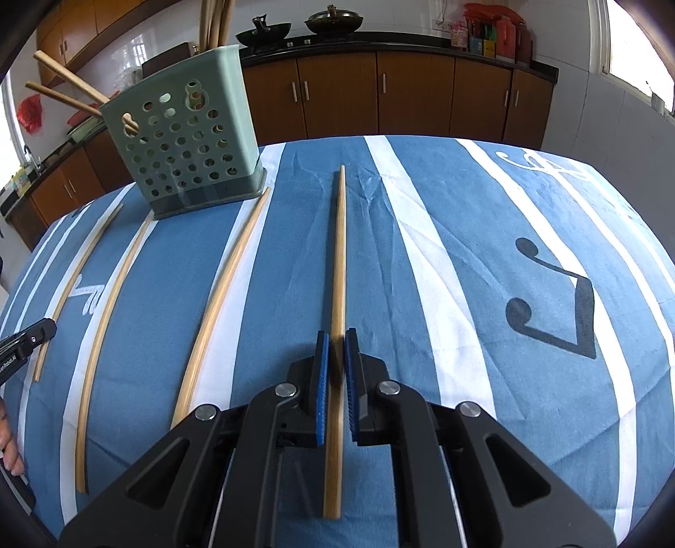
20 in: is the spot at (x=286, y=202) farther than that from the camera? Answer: No
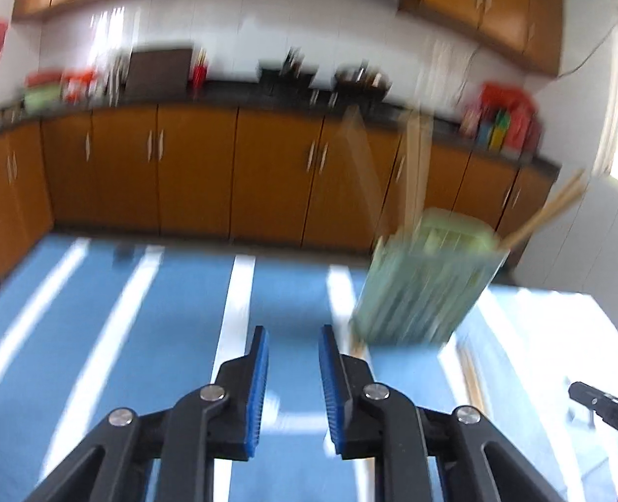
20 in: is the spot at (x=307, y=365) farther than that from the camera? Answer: No
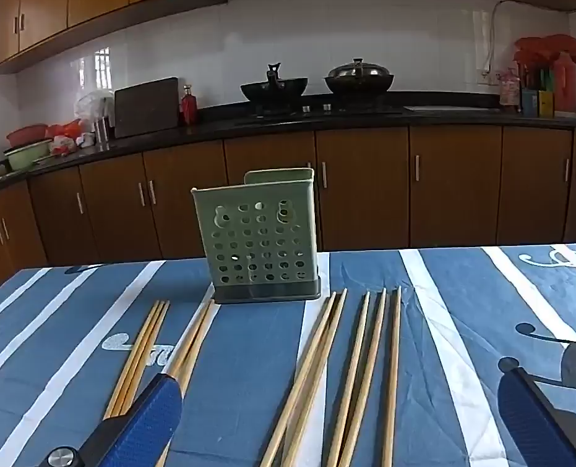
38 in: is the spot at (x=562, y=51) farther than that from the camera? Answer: Yes
